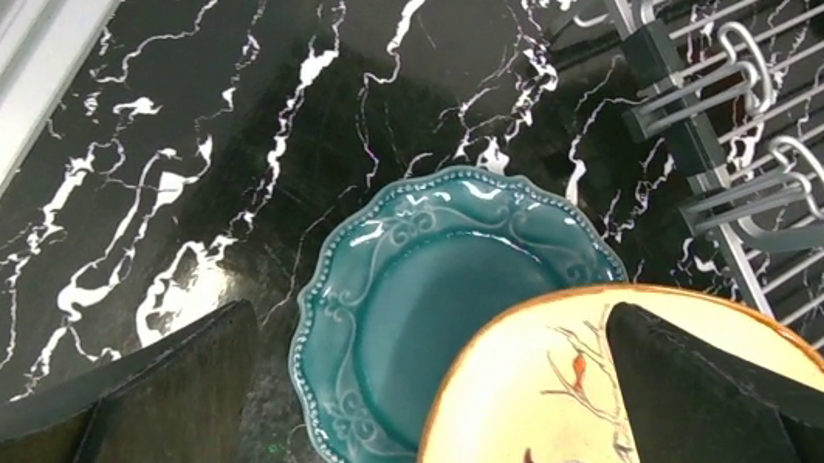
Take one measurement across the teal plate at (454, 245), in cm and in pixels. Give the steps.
Real span ≈ 18.9 cm
Edge pixels: (310, 436), (539, 191)
Apparent span = √((539 − 310)² + (436 − 191)²) = 335 px
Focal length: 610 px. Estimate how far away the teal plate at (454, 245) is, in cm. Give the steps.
Distance from the camera = focal length × real span ÷ apparent span = 610 × 18.9 ÷ 335 = 34.4 cm
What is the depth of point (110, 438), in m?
0.081
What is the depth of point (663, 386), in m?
0.116
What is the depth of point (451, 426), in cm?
28.2
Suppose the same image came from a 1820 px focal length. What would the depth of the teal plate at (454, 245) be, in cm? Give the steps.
Distance from the camera = focal length × real span ÷ apparent span = 1820 × 18.9 ÷ 335 = 102.7 cm
